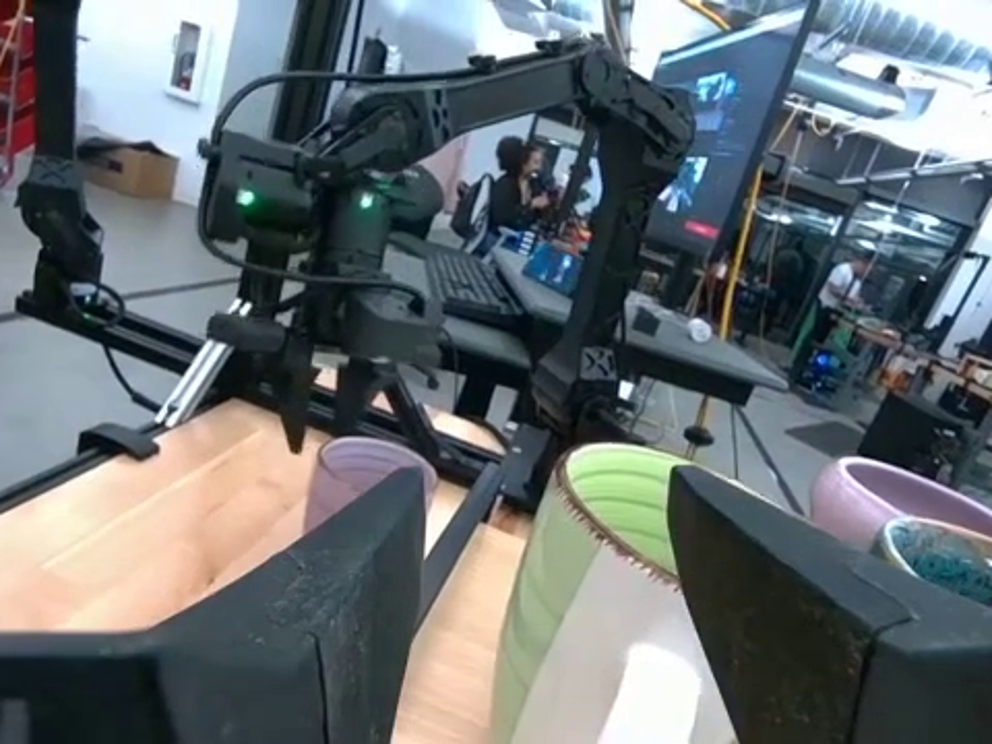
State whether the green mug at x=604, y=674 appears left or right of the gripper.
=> Easy: right.
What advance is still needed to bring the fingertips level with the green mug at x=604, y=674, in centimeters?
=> Around 2.1 centimeters to go.
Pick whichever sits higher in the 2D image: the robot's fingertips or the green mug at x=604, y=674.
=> The robot's fingertips are higher in the 2D image.
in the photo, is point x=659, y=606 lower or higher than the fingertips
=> Point x=659, y=606 is lower in the photo.
